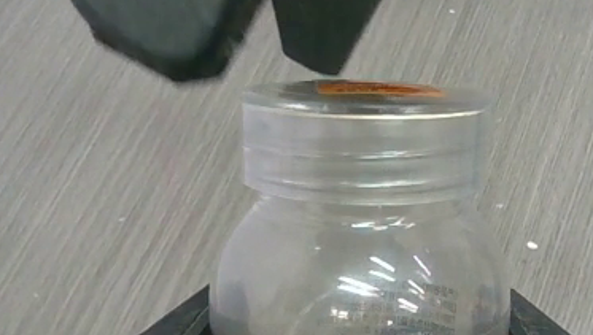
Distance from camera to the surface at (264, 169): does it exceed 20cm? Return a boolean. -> False
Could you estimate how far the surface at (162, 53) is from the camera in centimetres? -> Around 6.0cm.
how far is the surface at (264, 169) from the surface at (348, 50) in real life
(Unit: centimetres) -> Around 5.4cm.
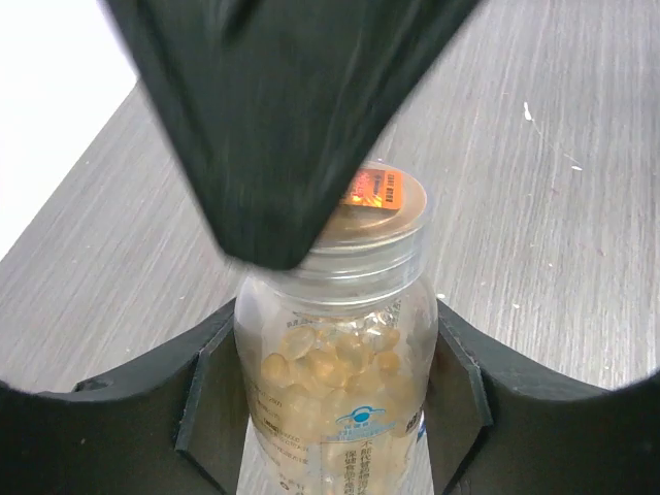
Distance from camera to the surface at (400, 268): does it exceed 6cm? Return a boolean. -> True
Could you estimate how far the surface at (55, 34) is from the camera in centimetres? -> Around 58.3cm.
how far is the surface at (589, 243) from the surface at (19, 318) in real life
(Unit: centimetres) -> Around 57.8cm.
